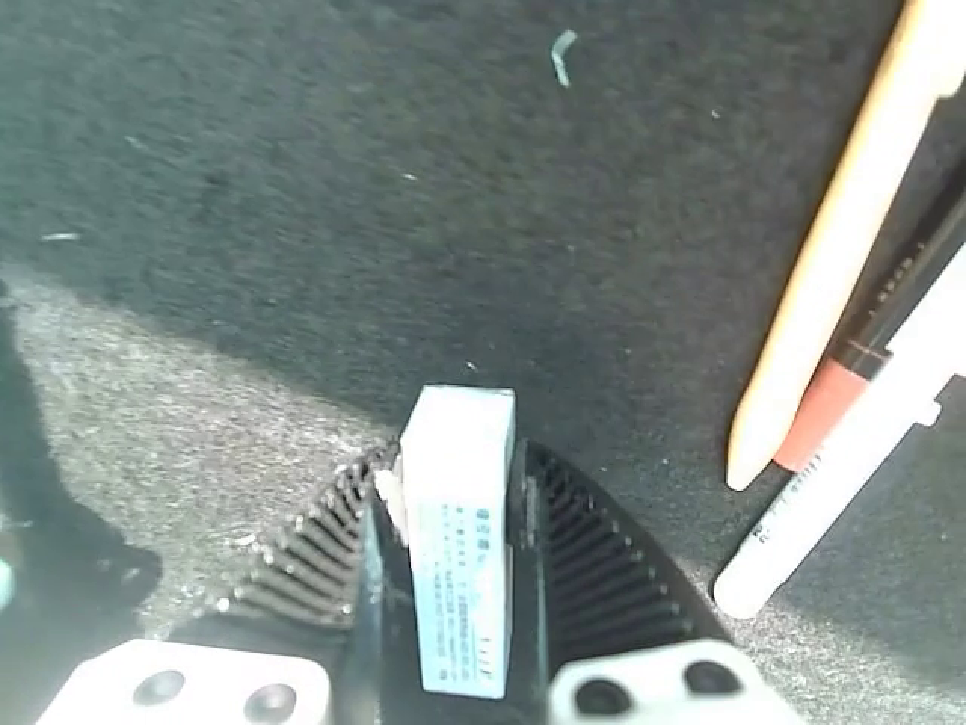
the small white eraser how wide
Answer:
18 mm
Quick one: depth of the orange pen at pixel (838, 257)?
Answer:
132 mm
I need to know which is nearer the camera, the small white eraser or the white pen at pixel (856, 482).
Answer:
The small white eraser
